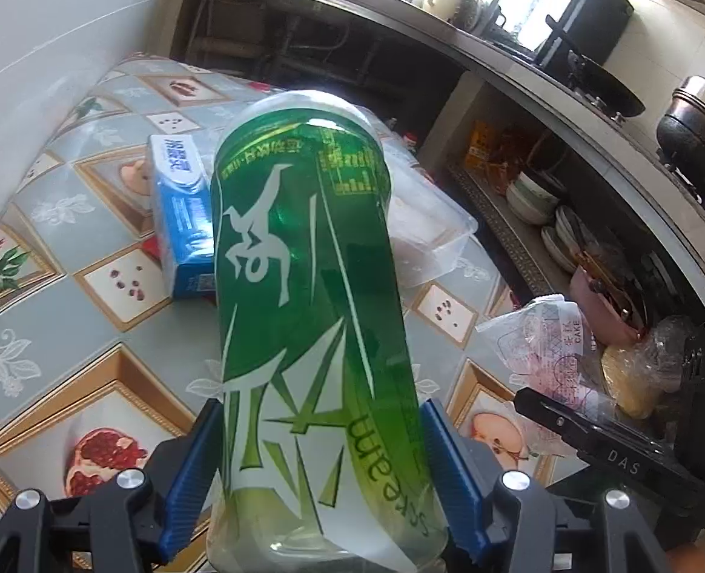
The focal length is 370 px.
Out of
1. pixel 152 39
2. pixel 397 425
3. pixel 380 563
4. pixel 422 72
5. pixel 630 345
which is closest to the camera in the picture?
pixel 380 563

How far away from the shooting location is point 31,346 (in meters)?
0.168

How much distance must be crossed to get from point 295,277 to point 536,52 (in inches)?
56.98

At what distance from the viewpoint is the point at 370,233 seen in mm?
112

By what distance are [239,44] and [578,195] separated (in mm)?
1514

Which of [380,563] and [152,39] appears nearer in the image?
[380,563]

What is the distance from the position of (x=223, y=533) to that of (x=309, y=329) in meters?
0.058

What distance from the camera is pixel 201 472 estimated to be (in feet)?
0.271

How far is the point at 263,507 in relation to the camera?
0.244 feet

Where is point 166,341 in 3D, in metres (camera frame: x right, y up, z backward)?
(-0.123, -0.035, -0.223)

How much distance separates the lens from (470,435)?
0.916ft

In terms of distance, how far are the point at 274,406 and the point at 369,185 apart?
2.97 inches

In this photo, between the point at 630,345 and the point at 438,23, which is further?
the point at 438,23

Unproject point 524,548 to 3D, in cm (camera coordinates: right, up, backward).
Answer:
(3.4, -4.8, -5.2)

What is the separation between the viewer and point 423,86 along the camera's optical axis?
4.812 feet

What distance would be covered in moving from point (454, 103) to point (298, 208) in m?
1.261

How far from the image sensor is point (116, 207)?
0.279m

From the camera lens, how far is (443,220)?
1.028ft

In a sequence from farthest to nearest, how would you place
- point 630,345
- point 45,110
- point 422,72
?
point 422,72 → point 630,345 → point 45,110

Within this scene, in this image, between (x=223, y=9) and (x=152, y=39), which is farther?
(x=223, y=9)

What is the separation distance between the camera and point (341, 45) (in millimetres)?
1301

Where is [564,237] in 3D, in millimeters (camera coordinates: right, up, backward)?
(593, 146, -914)

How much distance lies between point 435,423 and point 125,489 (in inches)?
3.24
